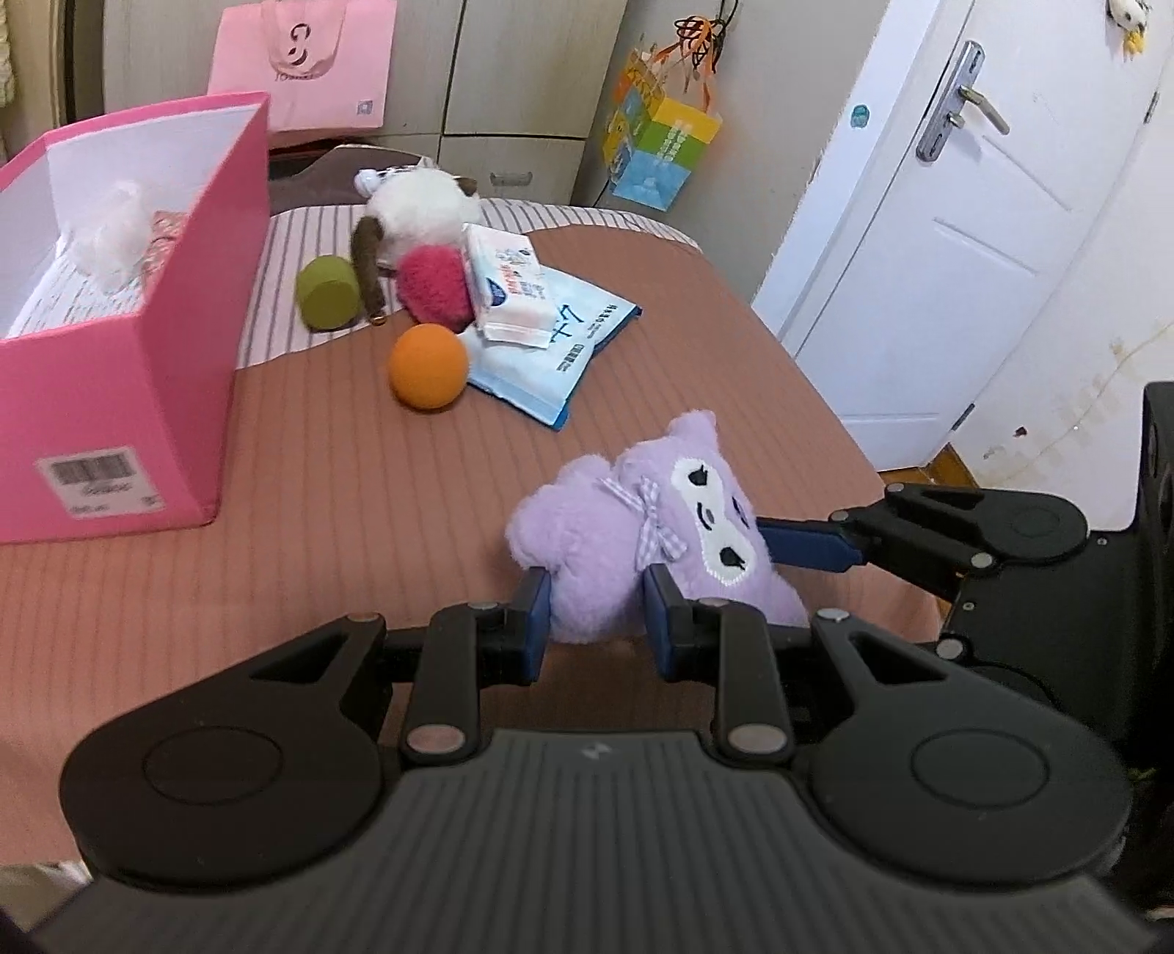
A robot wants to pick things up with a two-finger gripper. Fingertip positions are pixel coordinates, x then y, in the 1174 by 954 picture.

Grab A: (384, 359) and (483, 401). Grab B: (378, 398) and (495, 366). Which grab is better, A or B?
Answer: A

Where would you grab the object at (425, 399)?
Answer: [[365, 362], [496, 407]]

